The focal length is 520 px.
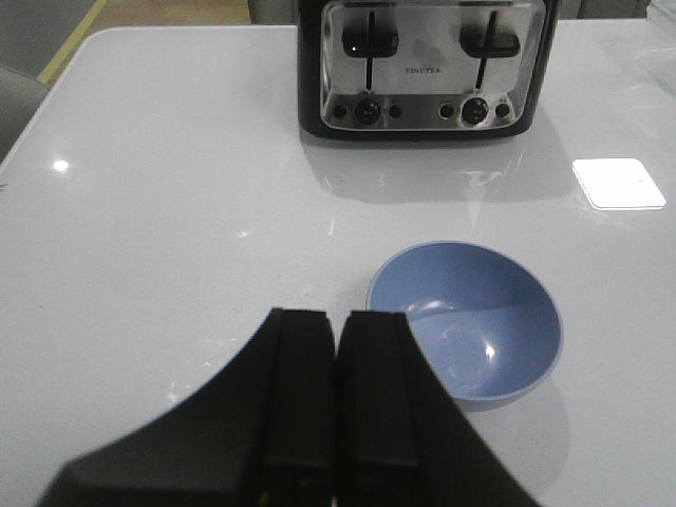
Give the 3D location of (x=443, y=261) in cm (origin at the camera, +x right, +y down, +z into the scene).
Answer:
(8.4, 2.5, 41.7)

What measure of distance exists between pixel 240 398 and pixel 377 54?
46.8 cm

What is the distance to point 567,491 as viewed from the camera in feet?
1.098

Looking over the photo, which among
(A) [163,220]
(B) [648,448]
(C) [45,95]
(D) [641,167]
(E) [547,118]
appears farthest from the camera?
(C) [45,95]

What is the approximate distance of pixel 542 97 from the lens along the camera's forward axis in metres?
0.677

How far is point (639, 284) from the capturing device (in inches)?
17.91

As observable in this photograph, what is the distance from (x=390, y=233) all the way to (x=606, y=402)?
0.224m

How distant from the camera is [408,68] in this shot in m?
0.535

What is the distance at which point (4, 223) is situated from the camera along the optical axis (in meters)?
0.508

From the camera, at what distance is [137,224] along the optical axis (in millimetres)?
508

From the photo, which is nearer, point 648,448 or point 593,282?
point 648,448

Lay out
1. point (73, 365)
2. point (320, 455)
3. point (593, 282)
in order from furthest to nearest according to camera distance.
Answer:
1. point (593, 282)
2. point (73, 365)
3. point (320, 455)

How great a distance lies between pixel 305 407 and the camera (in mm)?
82

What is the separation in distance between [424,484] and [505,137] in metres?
0.594

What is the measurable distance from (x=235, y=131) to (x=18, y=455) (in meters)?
0.393

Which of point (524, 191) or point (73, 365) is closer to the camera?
point (73, 365)

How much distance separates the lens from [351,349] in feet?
0.329

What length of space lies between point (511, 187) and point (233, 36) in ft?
1.613

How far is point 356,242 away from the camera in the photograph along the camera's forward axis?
49.1 cm

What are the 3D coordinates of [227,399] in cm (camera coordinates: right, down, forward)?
(-1.7, 2.6, 7.9)

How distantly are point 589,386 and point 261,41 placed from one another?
2.102 ft

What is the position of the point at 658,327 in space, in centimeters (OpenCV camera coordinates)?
(25.9, 7.9, 42.3)

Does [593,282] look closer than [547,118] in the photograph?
Yes
